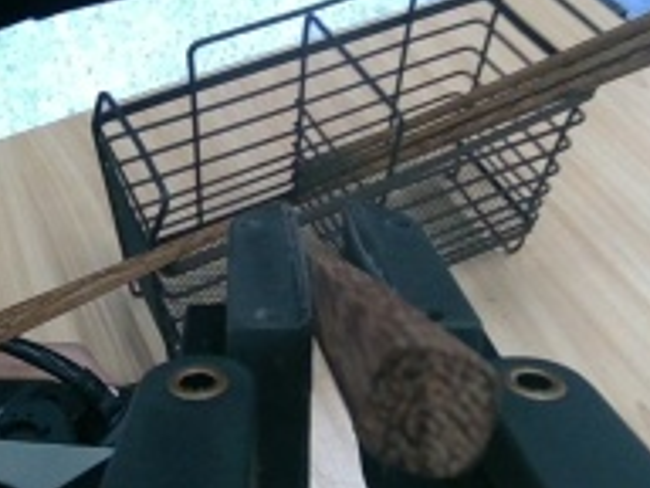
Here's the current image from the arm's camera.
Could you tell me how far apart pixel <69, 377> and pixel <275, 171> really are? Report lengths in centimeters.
Estimated: 22.3 centimeters.
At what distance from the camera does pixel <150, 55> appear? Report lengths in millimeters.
It's about 1418 millimeters away.
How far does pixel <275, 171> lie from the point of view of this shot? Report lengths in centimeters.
Approximately 44.4 centimeters.
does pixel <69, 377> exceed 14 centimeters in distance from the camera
yes
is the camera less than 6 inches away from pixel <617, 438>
yes
